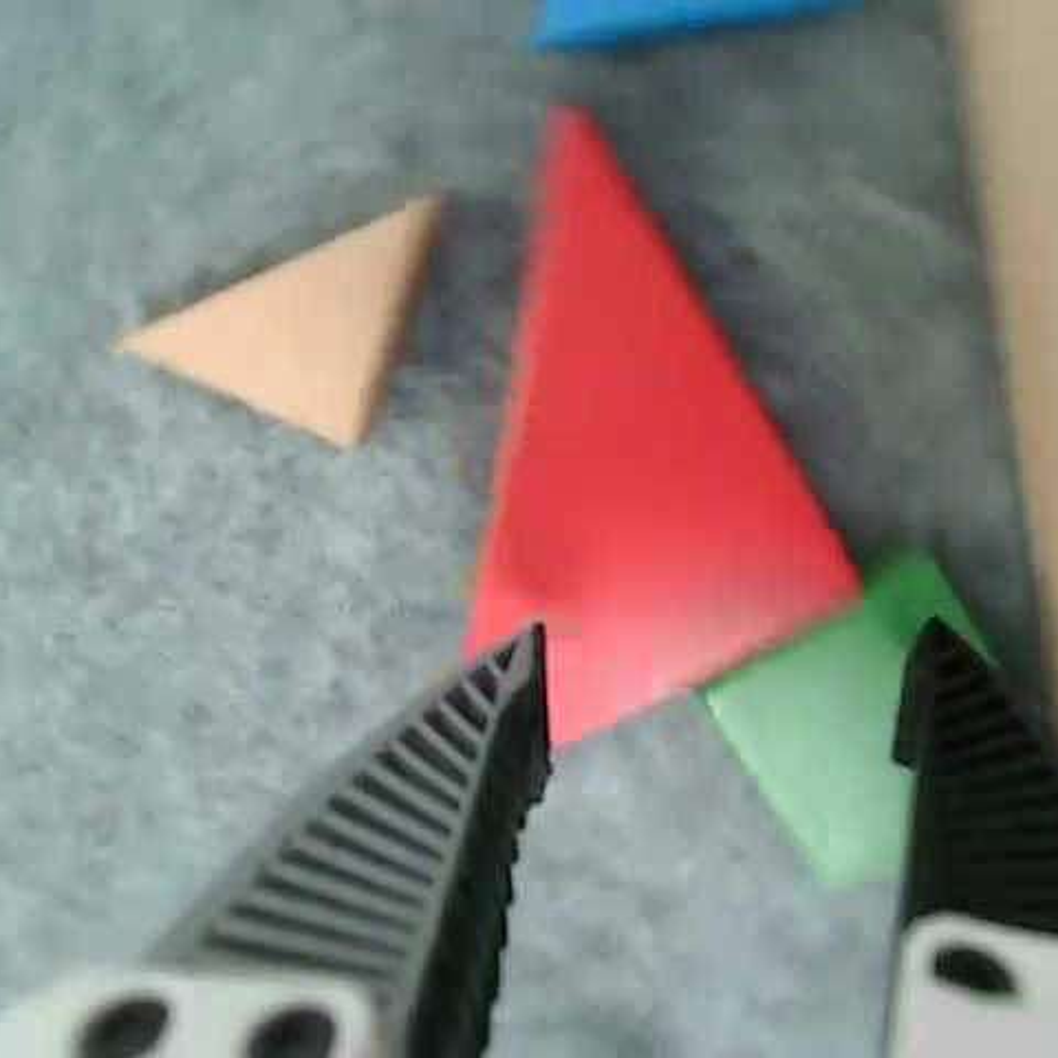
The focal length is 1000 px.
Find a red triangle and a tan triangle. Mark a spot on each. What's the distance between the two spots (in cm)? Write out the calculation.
Red triangle: pixel (660, 530), depth ≈ 13.1 cm
Tan triangle: pixel (296, 340), depth ≈ 12.8 cm
Offset across the image ≈ 5.2 cm
Depth offset = 13.1 - 12.8 = 0.3 cm
Straight-line distance = √(offset across the image² + depth offset²) = √(5.2² + 0.3²) = 5.2 cm
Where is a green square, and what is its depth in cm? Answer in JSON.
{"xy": [807, 715], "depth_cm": 13.5}
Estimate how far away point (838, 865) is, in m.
0.141
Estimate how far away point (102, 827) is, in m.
0.167
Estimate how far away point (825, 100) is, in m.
0.119
